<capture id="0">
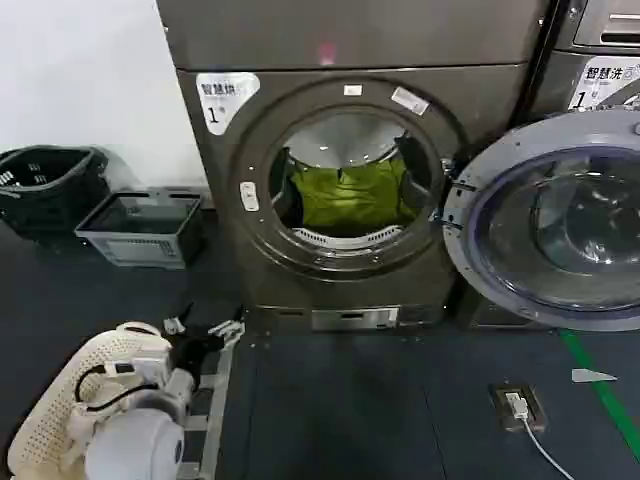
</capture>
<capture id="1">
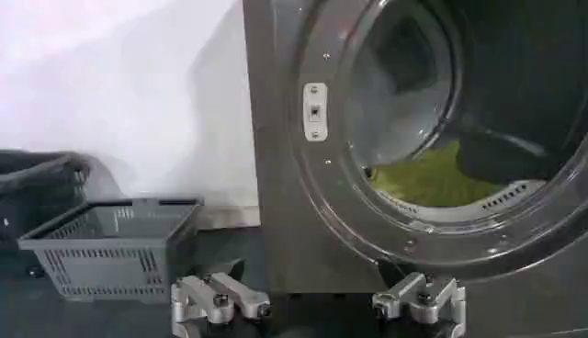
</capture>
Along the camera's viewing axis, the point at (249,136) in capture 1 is 75 centimeters out.
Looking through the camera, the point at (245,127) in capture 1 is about 74 centimeters away.
